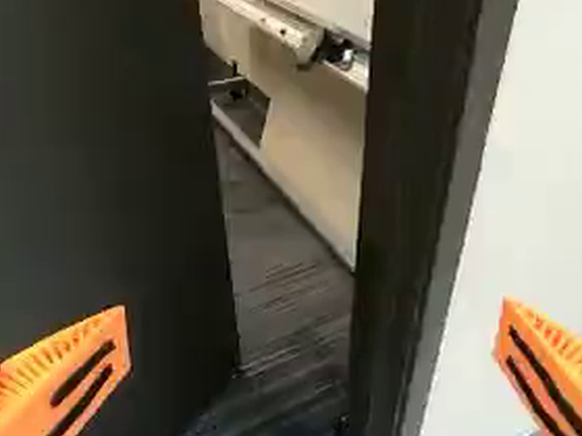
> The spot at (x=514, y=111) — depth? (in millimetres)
433 millimetres
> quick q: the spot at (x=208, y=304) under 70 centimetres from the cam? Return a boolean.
False
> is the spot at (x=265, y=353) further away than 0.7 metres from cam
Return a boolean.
True
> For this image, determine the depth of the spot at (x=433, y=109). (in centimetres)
42.2 centimetres
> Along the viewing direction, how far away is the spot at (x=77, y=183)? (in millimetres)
662 millimetres
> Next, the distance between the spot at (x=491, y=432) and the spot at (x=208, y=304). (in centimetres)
56.5 centimetres
